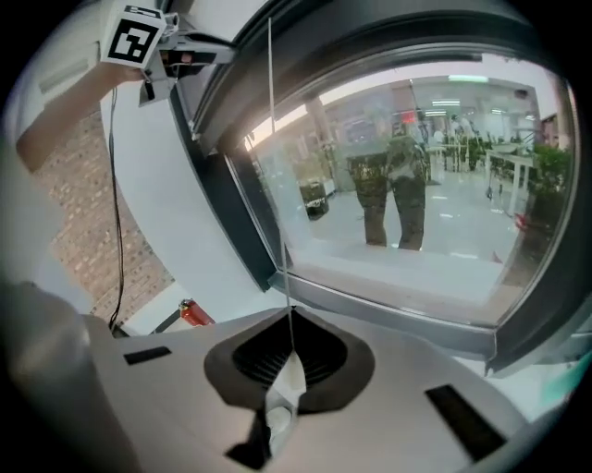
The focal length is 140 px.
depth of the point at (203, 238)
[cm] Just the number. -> 45.8
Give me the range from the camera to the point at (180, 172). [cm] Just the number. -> 36.7
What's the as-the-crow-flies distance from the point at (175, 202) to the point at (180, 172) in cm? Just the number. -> 10.5
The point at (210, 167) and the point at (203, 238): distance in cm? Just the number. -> 25.6
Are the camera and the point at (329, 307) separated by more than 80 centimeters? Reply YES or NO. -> NO
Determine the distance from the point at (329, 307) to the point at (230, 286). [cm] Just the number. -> 42.4
